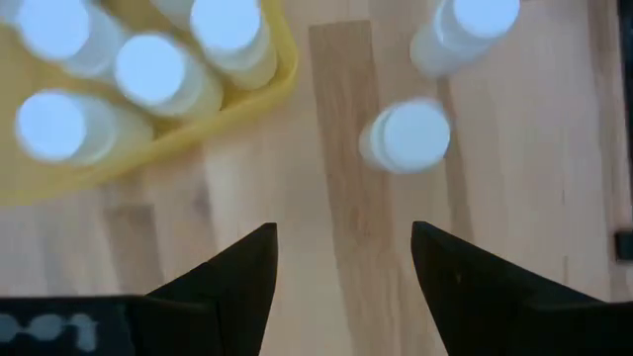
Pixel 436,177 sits 9.6 in from the camera.
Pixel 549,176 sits 9.8 in from the camera.
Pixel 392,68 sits 9.4 in from the camera.
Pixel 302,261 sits 9.6 in from the camera.
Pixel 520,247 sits 9.9 in from the camera.
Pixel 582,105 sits 9.7 in from the camera.
